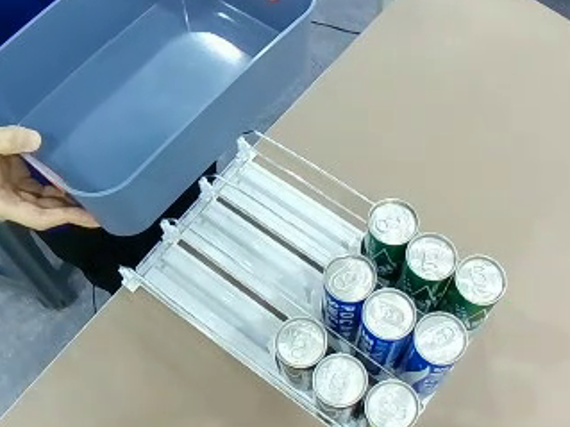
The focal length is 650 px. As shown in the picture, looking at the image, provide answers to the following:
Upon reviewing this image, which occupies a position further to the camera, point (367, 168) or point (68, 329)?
point (68, 329)

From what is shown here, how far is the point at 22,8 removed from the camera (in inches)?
24.04

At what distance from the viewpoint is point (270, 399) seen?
0.705 m

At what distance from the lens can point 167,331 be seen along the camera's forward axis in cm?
74.8

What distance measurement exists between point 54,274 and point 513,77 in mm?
1249

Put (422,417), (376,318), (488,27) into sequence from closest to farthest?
(376,318) < (422,417) < (488,27)

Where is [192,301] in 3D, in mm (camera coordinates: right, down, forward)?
(-111, 104, 760)

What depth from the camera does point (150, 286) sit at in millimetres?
770

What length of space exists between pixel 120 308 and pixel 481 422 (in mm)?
450

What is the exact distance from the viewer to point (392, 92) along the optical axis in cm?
89.0

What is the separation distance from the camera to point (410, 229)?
63.9 cm

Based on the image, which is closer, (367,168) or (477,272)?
(477,272)

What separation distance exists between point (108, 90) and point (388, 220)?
30.8cm

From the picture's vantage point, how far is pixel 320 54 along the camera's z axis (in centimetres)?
212.1

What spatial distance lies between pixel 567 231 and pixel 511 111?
190mm

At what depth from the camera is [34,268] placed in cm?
153.7

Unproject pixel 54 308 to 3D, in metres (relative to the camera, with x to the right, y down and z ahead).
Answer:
(-0.649, 0.263, 1.723)

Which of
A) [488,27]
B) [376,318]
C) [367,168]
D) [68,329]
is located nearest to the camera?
[376,318]

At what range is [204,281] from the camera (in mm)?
770

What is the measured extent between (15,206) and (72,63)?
0.169 metres

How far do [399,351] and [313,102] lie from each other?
0.402m

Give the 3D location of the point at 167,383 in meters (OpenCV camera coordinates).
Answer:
(-0.135, 0.196, 0.717)
